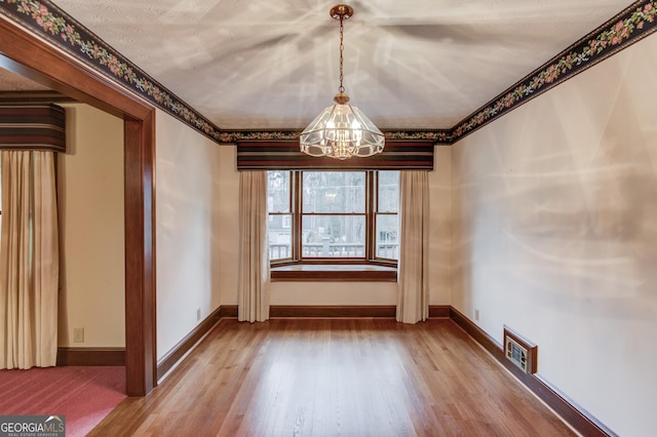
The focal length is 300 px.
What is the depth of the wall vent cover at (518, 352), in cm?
254.8
